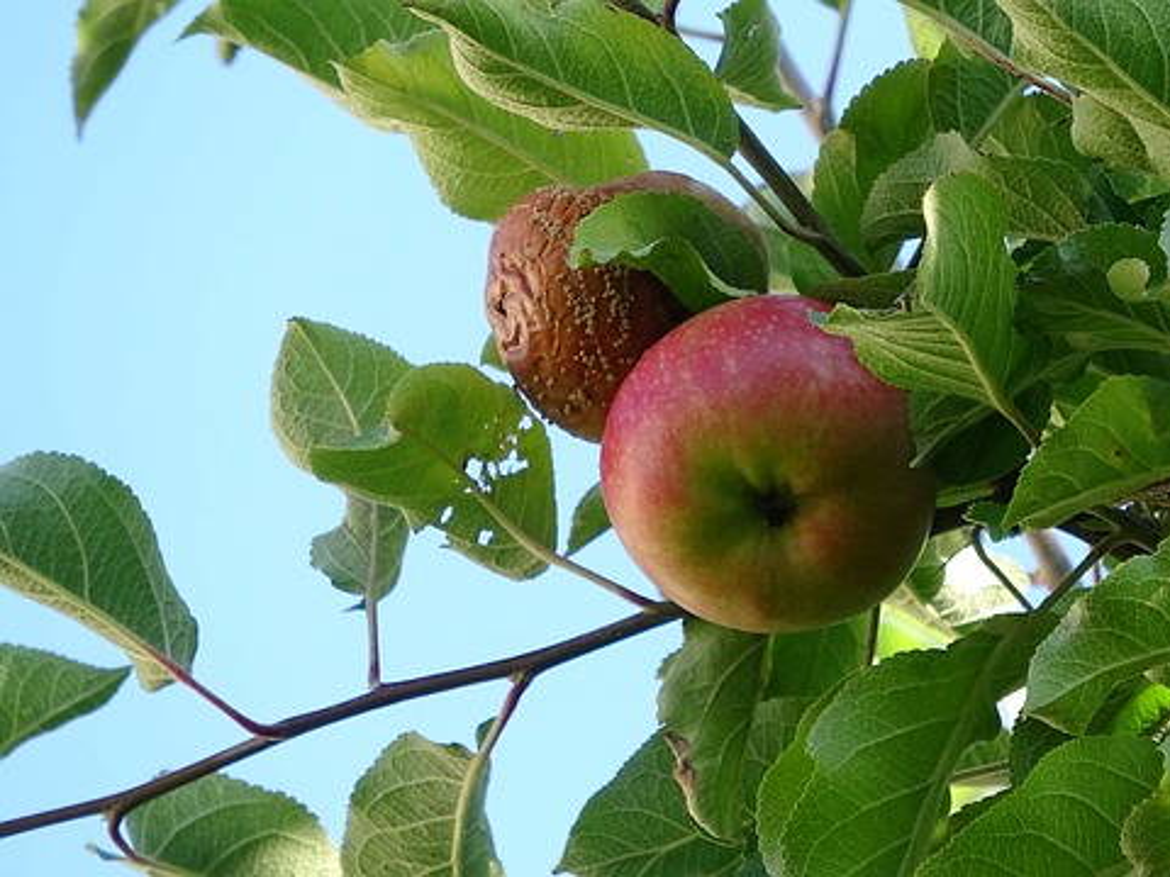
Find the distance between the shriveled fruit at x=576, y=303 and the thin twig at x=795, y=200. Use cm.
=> It comes to 6.1 cm.
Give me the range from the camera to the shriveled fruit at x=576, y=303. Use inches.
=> Depth: 28.8 in.
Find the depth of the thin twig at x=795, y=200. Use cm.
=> Somewhere near 74.2 cm.
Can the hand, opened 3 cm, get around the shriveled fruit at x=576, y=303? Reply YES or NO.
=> NO
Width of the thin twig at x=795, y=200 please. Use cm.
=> That'd be about 0.6 cm.
